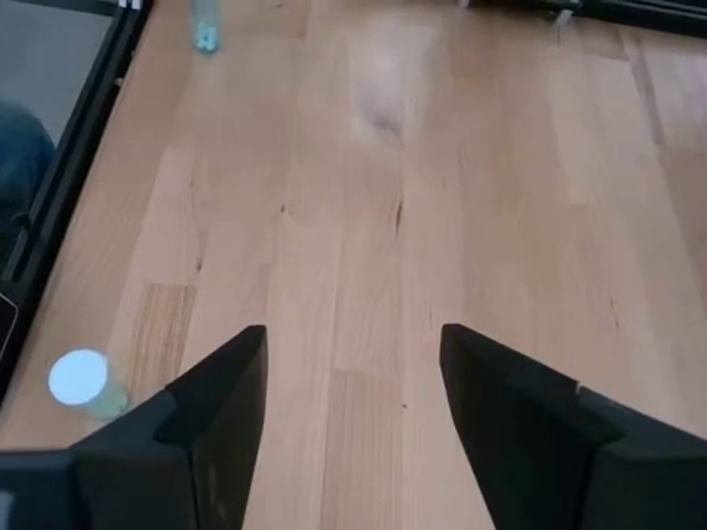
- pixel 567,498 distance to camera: 65 millimetres.
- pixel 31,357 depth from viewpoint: 277 millimetres.
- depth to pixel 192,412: 63 millimetres.
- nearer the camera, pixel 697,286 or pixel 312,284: Pixel 312,284.
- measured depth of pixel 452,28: 484 millimetres.
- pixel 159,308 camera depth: 306 millimetres.
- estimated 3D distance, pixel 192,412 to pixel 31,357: 280 millimetres.
